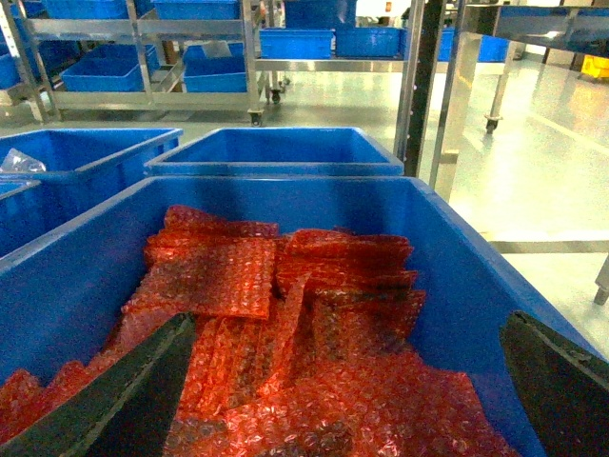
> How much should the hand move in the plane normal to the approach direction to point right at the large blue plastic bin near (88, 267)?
0.207 m to the left, 0.119 m down
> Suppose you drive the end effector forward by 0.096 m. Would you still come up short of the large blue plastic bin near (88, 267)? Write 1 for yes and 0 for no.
1
